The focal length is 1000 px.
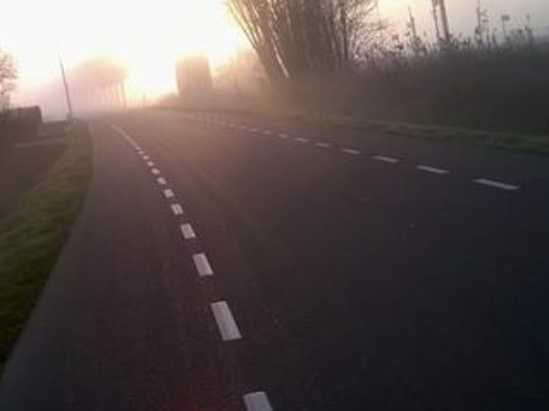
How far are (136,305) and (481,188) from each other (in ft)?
20.5

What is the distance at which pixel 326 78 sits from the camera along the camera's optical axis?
4540cm

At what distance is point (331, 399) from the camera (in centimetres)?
556

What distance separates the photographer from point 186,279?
9.86m

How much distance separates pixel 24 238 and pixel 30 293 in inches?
183

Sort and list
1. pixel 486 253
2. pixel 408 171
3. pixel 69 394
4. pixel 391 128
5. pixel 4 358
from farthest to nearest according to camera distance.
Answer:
pixel 391 128
pixel 408 171
pixel 486 253
pixel 4 358
pixel 69 394

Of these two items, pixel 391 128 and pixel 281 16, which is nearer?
pixel 391 128

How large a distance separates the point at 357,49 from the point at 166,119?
17.4 m

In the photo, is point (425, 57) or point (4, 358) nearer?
point (4, 358)

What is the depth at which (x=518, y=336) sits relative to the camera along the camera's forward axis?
6.40 m

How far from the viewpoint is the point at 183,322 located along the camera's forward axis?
804 centimetres

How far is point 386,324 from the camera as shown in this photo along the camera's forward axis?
7.07 m

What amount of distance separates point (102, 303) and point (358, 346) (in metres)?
3.39

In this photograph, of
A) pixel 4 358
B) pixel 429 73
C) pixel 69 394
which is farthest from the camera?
pixel 429 73

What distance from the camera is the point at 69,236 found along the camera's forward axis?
46.8ft

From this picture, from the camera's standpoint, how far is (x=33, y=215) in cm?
1741

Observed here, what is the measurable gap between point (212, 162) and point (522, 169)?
1031cm

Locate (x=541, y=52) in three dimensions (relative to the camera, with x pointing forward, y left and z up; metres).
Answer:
(29.24, -7.64, 4.41)

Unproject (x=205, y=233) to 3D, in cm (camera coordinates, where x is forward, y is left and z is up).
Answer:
(1283, 89, -36)

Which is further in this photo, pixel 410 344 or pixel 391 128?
pixel 391 128

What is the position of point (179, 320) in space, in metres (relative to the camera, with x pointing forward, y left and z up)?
(8.12, 0.77, -0.94)

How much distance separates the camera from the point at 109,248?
12644mm

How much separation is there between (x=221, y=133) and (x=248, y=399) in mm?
30885
